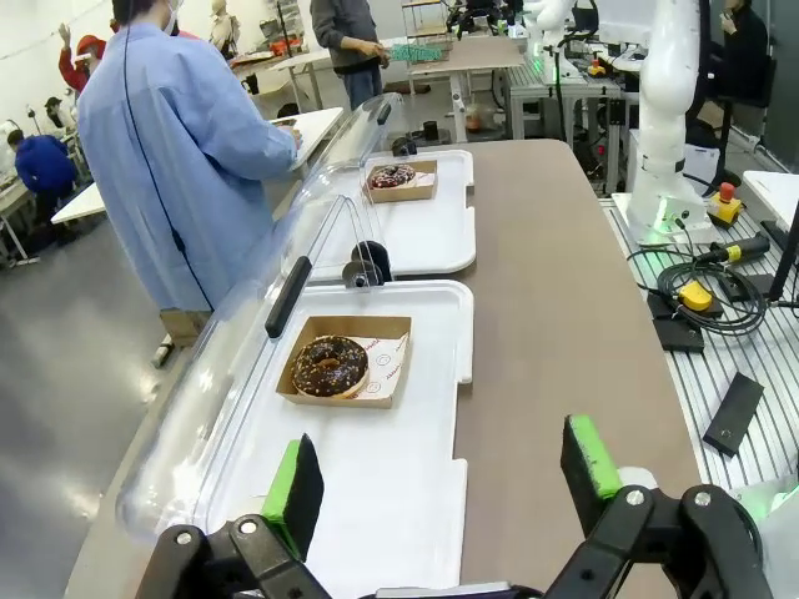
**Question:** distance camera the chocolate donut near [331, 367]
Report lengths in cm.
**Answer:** 52.3

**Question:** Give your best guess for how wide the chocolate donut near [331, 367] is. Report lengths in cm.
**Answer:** 8.8

